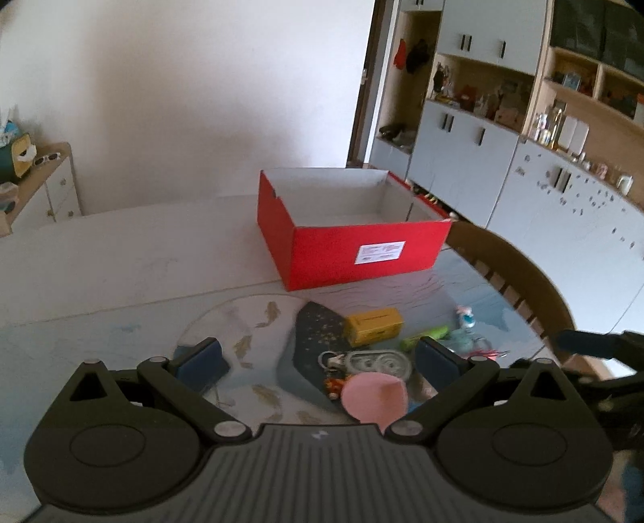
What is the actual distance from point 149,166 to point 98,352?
1021mm

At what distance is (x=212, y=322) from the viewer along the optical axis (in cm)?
36.7

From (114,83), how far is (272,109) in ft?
2.233

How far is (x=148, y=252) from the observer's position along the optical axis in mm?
457

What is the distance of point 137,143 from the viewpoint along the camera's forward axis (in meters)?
0.975

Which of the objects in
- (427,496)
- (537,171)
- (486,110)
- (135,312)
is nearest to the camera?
(427,496)

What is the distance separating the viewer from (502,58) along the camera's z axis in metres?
1.475

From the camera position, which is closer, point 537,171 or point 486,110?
point 537,171

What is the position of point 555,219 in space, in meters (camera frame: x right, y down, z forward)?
(1.512, -0.303, 1.474)

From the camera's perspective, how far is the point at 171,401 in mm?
68

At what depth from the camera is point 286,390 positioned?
1.013 ft

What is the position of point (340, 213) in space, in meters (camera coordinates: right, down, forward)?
(0.045, -0.114, 0.633)

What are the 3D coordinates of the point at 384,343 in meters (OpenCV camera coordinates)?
(0.084, 0.100, 0.379)

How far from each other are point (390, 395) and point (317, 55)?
51.12 inches

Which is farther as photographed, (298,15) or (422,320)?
(298,15)

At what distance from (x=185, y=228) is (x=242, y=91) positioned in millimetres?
823

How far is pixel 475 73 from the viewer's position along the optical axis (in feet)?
6.576

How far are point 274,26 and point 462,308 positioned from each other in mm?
1199

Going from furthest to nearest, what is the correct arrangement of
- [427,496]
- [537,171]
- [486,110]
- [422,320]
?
[486,110] → [537,171] → [422,320] → [427,496]

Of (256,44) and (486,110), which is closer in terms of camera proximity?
(256,44)

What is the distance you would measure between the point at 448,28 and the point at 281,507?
9.471 feet

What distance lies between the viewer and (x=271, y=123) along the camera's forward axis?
46.71 inches

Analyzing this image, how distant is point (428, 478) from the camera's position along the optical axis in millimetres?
43
